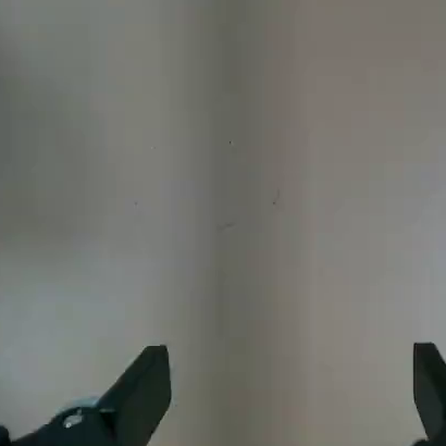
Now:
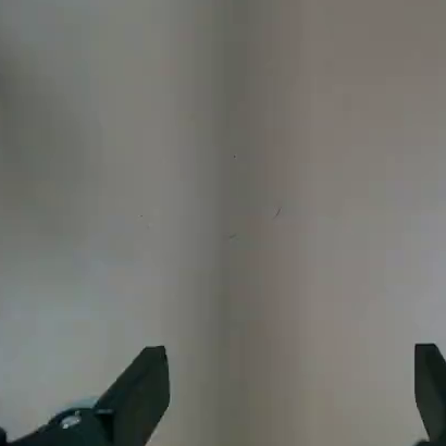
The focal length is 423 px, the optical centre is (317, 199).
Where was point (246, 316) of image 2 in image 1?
[244, 307]
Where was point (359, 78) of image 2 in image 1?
[357, 63]
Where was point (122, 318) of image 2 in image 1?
[118, 310]
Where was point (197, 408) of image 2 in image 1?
[196, 400]
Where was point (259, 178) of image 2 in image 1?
[255, 167]
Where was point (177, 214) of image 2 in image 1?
[172, 205]
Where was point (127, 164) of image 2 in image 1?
[120, 154]
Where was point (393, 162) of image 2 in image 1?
[393, 149]
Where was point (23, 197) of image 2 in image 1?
[14, 188]
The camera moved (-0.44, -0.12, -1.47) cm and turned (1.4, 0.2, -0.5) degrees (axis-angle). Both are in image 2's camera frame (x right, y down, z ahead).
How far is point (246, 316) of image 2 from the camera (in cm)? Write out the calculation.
In image 1: (244, 307)
Lens distortion: small
With the camera's turn undone = (244, 307) rotated by (-1.4, -0.2, 0.5) degrees = (241, 317)
Disparity in x = 241 - 246 = -5 px, too small to triangulate
Depth ≈ 60.7 cm
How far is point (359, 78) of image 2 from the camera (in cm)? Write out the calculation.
In image 1: (357, 63)
Lens distortion: small
With the camera's turn undone = (357, 63) rotated by (-1.4, -0.2, 0.5) degrees = (356, 75)
Disparity in x = 356 - 359 = -3 px, too small to triangulate
Depth ≈ 59.0 cm
